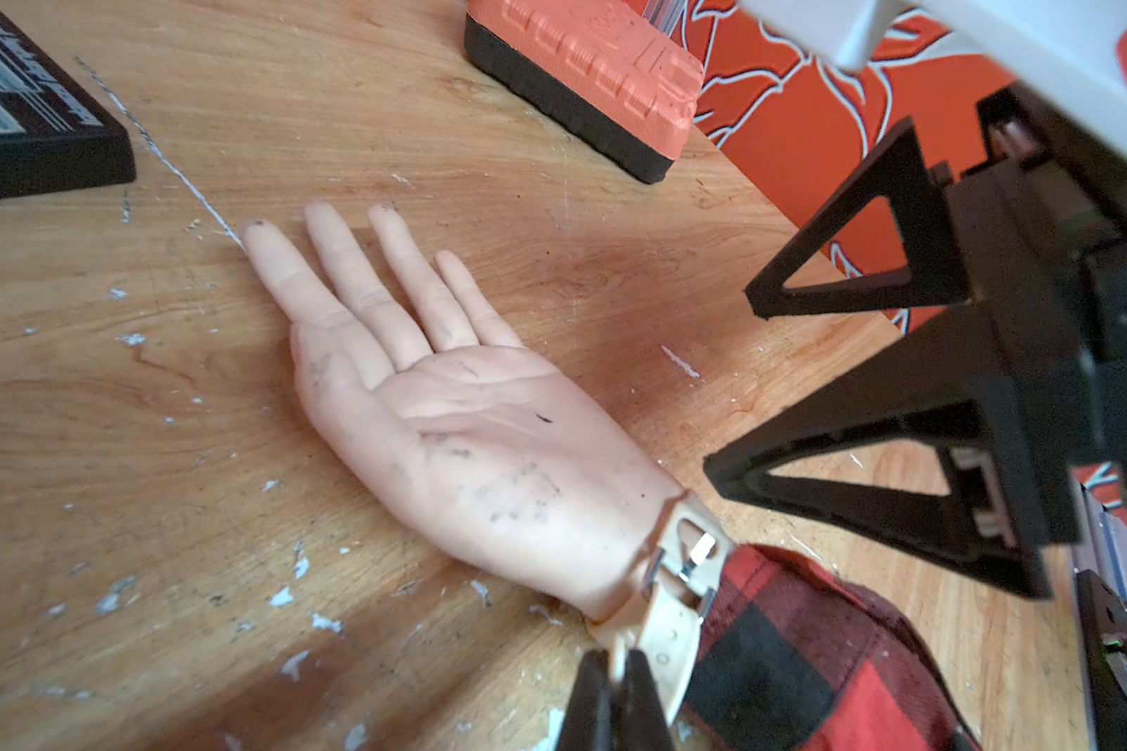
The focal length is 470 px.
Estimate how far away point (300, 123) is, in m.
0.239
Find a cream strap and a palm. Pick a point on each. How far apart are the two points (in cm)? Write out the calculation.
Cream strap: pixel (684, 553), depth ≈ 13.8 cm
Palm: pixel (468, 433), depth ≈ 14.0 cm
Offset in the image plane ≈ 7.2 cm
Depth offset = 14.0 - 13.8 = 0.2 cm
Total distance = sqrt(offset in the image plane^2 + depth offset^2) = sqrt(7.2^2 + 0.2^2) = 7.2 cm
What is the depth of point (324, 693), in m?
0.118
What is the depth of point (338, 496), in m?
0.146
